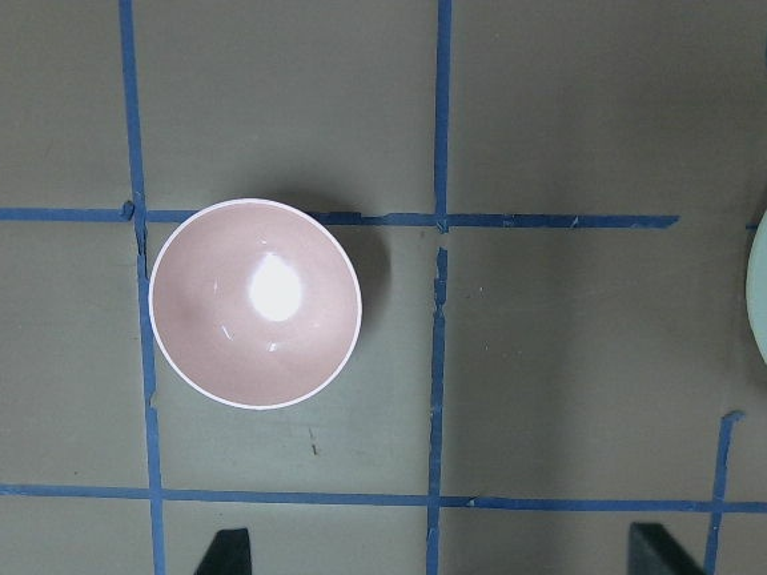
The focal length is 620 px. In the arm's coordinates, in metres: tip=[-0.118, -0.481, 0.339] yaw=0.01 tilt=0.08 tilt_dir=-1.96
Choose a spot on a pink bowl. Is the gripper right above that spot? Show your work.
Pink bowl: pixel (257, 306)
Spot straight below the gripper: (415, 316)
Error right in the image ≈ -0.127 m
Error up in the image ≈ 0.009 m
Image right, in the arm's axes = (cos(yaw), sin(yaw)) = (cos(0.01), sin(0.01)) = (1.000, 0.010)
Image up, in the arm's axes = (-sin(yaw), cos(yaw)) = (-0.010, 1.000)
Move = error right × image right + error up × image up = -0.127 × (1.000, 0.010) + 0.009 × (-0.010, 1.000) = (-0.127, 0.008) m
New position = tip + move = (-0.118, -0.481) + (-0.127, 0.008) = (-0.245, -0.473) m
Length of the move = √((-0.127)² + 0.008²) = 0.127 m
Lined up (within 0.02 m)? 0.127 ≥ 0.02, so no
